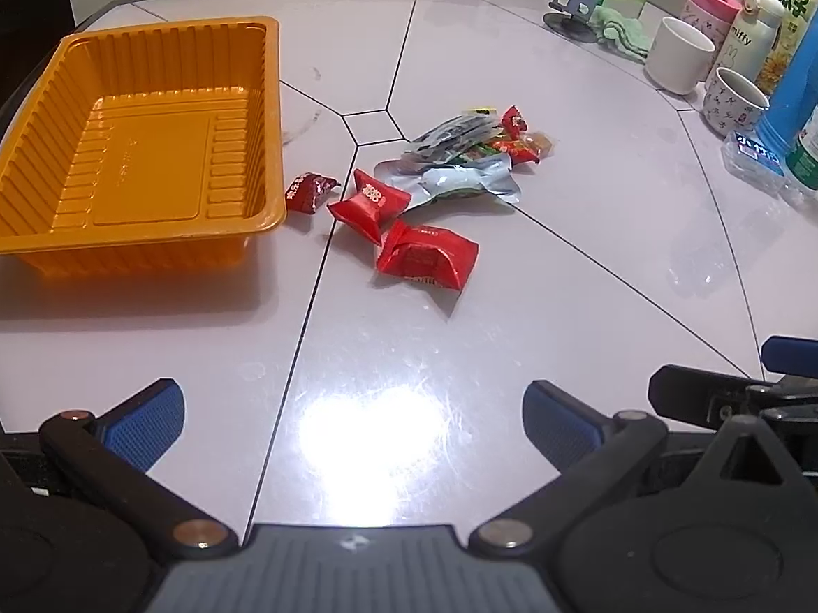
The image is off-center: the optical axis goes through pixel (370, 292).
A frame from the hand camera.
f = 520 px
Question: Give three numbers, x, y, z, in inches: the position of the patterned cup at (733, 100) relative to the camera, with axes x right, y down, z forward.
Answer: (18.5, -7.6, 19.5)

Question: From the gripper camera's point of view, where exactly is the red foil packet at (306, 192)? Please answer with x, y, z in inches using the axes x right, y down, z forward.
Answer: (-1.4, -1.9, 15.2)

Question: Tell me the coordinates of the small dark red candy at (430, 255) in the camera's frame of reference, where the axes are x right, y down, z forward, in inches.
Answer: (2.0, -0.1, 13.5)

